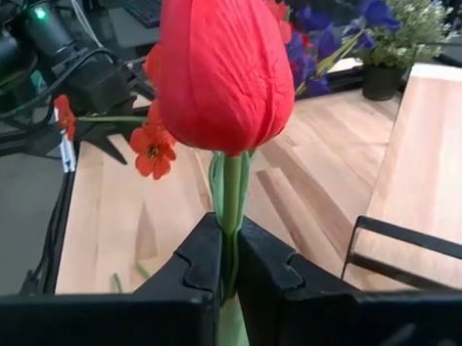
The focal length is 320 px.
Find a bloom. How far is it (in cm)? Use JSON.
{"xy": [151, 145], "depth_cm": 20.4}
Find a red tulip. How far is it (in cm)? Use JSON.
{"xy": [225, 90], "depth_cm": 7.9}
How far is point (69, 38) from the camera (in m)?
0.341
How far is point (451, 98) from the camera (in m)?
0.383
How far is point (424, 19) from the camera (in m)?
0.553
